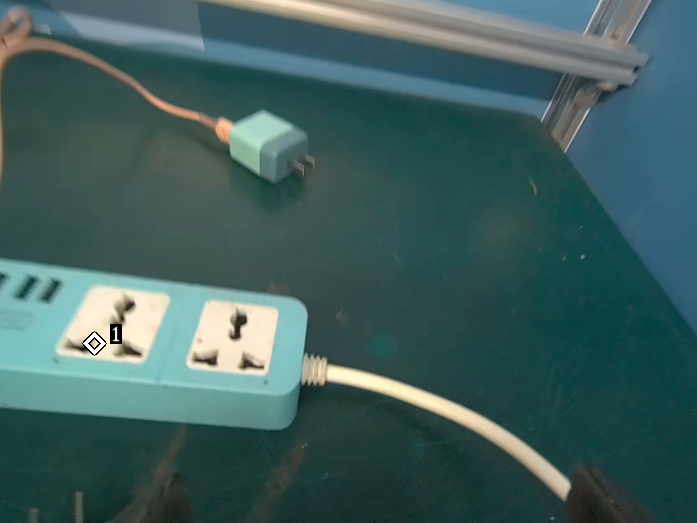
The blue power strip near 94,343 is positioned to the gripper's left.
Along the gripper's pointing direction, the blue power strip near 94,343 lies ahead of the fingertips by 8.0 centimetres.
